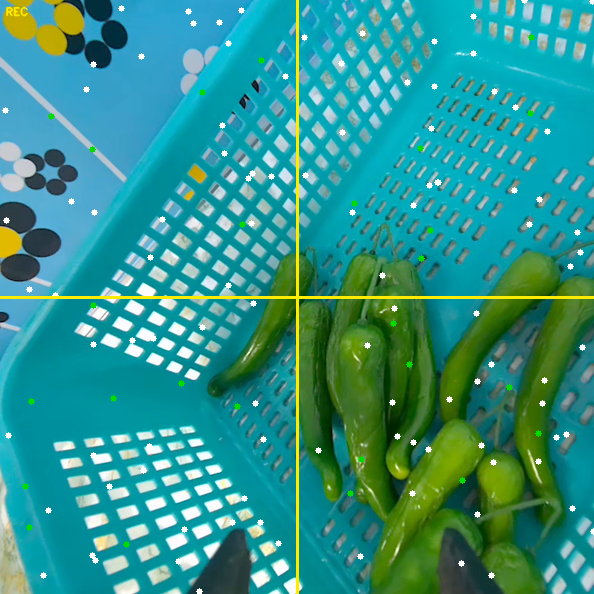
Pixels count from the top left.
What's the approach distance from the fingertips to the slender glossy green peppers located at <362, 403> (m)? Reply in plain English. Estimated 0.097m.
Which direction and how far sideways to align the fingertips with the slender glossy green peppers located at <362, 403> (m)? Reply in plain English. It comes to 0.016m right.
